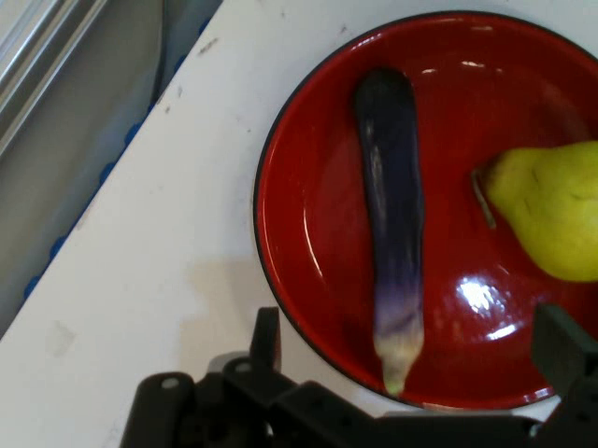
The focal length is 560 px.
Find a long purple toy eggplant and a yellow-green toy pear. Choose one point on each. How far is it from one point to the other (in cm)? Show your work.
Long purple toy eggplant: at (392, 188), depth ≈ 34.7 cm
Yellow-green toy pear: at (550, 210), depth ≈ 30.8 cm
Gap in the image plane ≈ 8.0 cm
Depth gap = 34.7 - 30.8 = 3.9 cm
Straight-line distance = √(gap in the image plane² + depth gap²) = √(8.0² + 3.9²) = 8.9 cm
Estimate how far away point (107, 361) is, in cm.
39.2
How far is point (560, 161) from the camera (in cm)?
31.4
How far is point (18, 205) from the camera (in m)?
0.531
